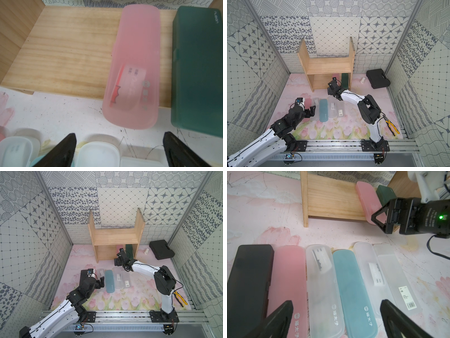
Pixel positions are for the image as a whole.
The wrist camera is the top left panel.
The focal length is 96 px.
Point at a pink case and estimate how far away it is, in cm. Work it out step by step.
Pixel: (134, 66)
Opposite edges: (111, 63), (159, 69)
Size in the image = sqrt((159 - 111)**2 + (69 - 63)**2) = 48 px
Actual size ~ 7.3 cm
Distance from the camera = focal length * actual size / size in the image = 96 * 7.3 / 48 = 14.6 cm
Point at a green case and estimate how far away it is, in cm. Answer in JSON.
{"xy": [202, 70], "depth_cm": 13.0}
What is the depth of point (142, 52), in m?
0.152
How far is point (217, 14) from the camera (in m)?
0.161
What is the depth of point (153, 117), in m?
0.120
